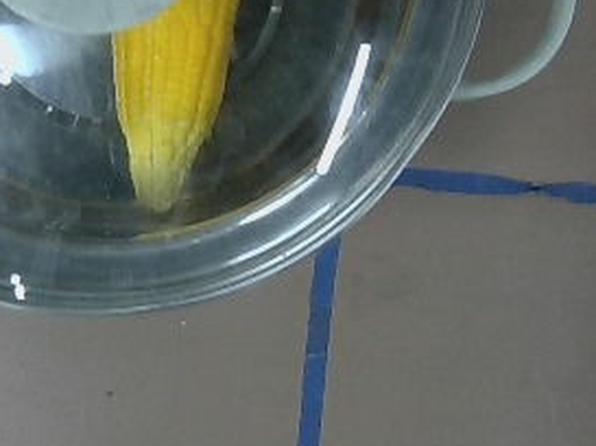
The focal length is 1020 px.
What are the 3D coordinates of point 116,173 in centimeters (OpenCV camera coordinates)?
(-7.1, -1.9, 39.5)

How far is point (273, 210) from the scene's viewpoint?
33.4 cm

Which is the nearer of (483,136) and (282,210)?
(282,210)

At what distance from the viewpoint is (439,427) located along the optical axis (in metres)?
0.477

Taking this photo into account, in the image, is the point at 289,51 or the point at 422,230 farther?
the point at 422,230

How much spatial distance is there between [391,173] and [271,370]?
0.570ft

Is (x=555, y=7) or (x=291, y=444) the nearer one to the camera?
(x=555, y=7)

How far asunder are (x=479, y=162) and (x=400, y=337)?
3.43 inches

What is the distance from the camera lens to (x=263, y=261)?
32.7 centimetres

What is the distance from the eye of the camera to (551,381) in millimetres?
480

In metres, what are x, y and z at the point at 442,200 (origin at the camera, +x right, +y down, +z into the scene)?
(0.065, -0.010, 0.467)

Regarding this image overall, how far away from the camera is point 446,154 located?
1.527 feet

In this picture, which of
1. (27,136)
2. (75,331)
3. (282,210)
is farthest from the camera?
(75,331)

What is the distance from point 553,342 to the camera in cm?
47.9

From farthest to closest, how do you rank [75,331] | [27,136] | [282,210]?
[75,331] → [27,136] → [282,210]

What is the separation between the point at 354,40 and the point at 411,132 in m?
0.085

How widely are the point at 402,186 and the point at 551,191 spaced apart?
0.223 feet

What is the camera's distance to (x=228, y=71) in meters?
0.413

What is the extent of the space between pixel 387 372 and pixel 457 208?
82 mm

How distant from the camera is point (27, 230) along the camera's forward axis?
1.090ft

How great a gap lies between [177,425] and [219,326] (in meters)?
0.049

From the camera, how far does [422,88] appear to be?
32.9cm

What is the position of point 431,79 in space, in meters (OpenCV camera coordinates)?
(0.042, -0.046, 0.329)
